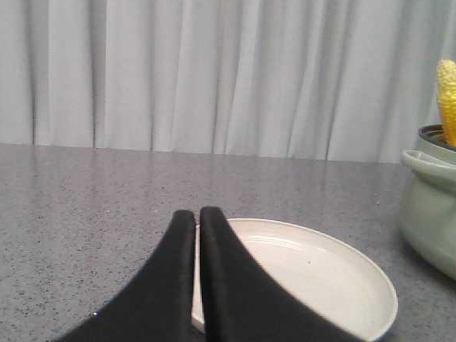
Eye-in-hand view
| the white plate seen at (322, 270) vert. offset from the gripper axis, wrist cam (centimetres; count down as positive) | 19 |
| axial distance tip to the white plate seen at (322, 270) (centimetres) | 20 |
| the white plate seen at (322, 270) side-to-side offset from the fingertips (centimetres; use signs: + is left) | -12 |
